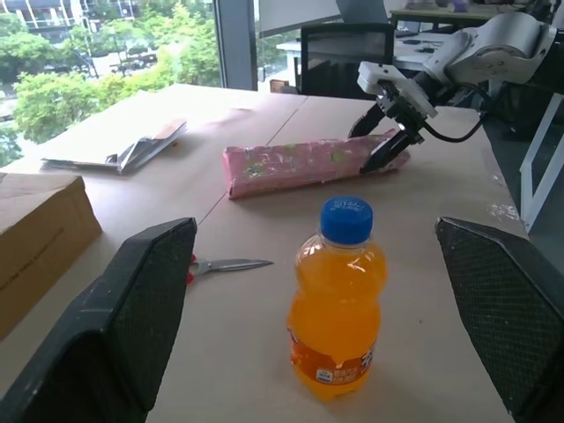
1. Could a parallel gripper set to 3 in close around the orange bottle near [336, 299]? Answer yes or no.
Yes
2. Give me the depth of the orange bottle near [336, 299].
Approx. 19.0 cm
